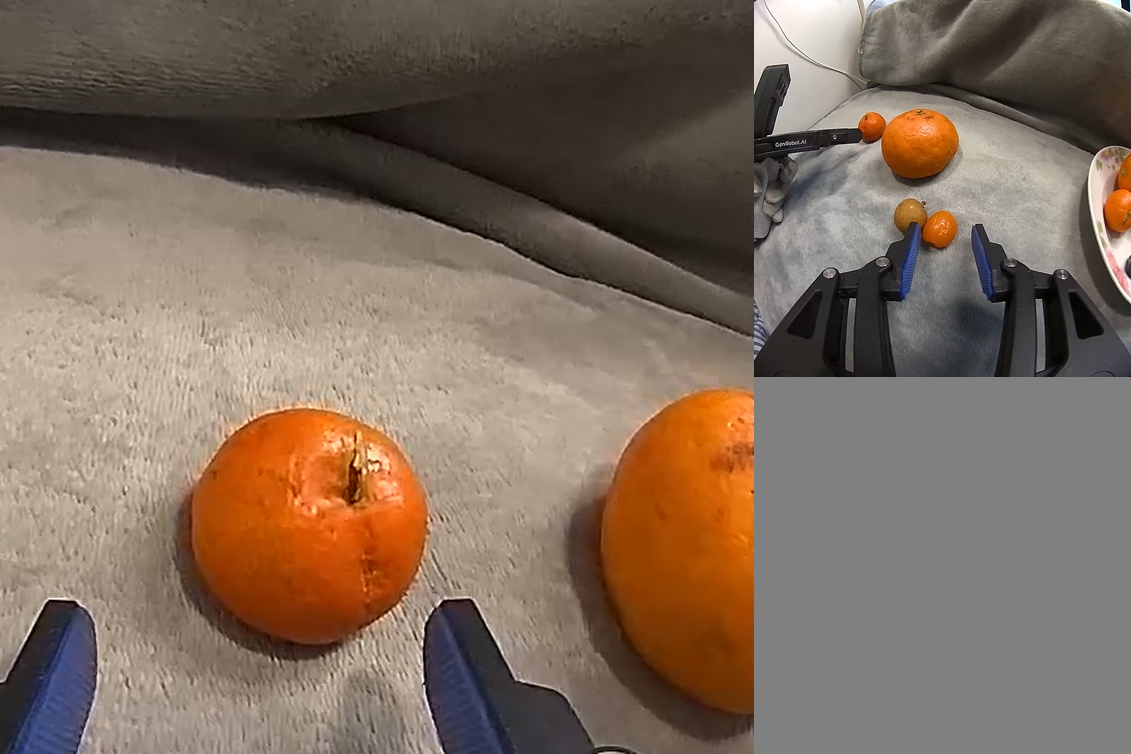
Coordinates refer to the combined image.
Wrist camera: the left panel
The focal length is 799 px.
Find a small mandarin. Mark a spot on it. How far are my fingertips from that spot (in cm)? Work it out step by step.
Where the fingertips would meet: at (260, 621), depth ≈ 13.1 cm
Small mandarin: at (311, 524), depth ≈ 12.5 cm
Forward = object depth - fingertip depth = 12.5 - 13.1 = -0.6 cm
Right of the fingertips ≈ 0.8 cm
Down from the fingertips ≈ -1.7 cm
Distance = √(forward² + right² + down²) = √((-0.6)² + 0.8² + (-1.7)²) = 2.0 cm
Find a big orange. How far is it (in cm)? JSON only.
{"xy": [744, 551], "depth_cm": 12.8}
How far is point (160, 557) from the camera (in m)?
0.141
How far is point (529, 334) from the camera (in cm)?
21.5
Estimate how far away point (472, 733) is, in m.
0.092
